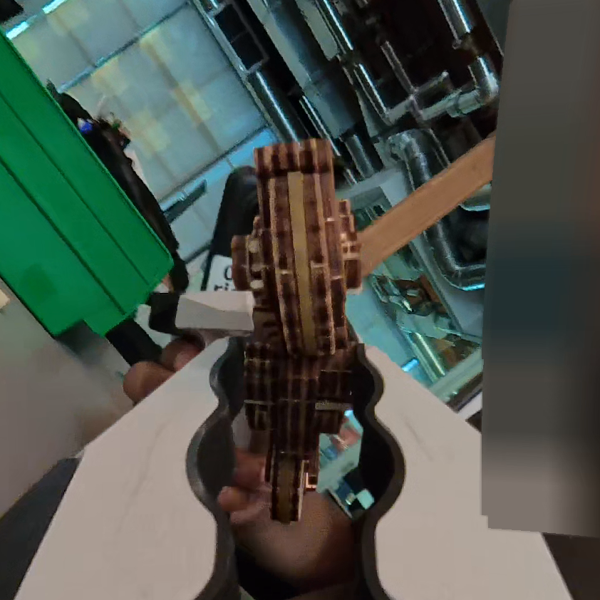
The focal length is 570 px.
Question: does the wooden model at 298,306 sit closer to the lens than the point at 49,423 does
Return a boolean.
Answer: True

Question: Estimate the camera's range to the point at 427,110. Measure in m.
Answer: About 3.89 m from the camera.

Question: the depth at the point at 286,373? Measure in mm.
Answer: 128 mm.

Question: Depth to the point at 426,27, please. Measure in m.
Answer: Somewhere near 4.15 m.

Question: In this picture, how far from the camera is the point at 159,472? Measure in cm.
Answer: 9 cm, roughly.

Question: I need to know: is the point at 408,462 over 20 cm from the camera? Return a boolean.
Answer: False

